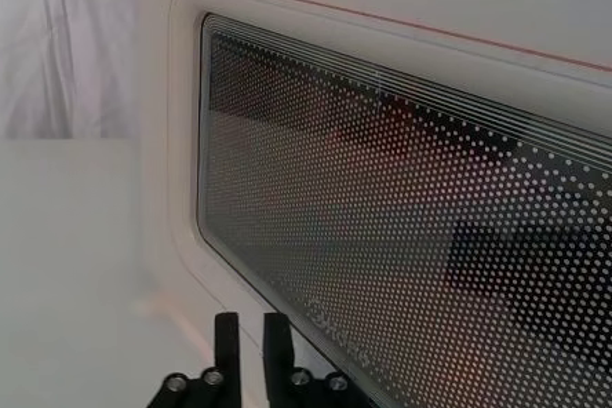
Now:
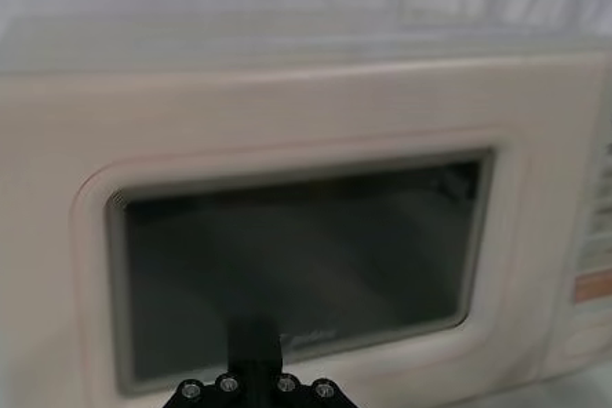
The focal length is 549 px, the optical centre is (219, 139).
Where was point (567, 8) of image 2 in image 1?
out of view
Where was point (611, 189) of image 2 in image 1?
out of view
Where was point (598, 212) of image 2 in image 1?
out of view
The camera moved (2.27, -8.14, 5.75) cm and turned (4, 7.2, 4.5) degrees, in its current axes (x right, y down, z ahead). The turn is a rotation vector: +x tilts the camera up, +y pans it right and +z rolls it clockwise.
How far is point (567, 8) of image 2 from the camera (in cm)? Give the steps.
Same point in image 1: out of view, so can't triangulate
Depth ≈ 72.0 cm
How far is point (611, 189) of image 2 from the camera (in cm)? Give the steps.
Same point in image 1: out of view, so can't triangulate
Depth ≈ 35.6 cm
